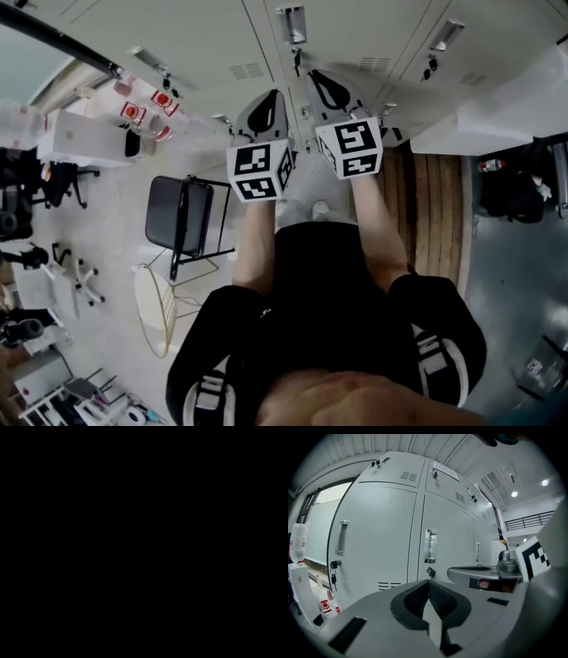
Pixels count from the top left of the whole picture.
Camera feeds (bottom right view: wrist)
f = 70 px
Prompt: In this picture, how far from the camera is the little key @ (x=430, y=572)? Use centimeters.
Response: The depth is 19.8 cm.

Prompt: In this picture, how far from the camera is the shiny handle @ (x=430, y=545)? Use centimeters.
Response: The depth is 21.8 cm.

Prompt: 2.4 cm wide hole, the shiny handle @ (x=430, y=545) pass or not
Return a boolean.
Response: false

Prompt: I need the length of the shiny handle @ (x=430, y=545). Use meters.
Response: Roughly 0.112 m at its longest.

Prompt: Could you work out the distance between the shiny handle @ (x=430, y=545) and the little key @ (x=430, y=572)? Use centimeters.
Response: Estimated: 8.7 cm.

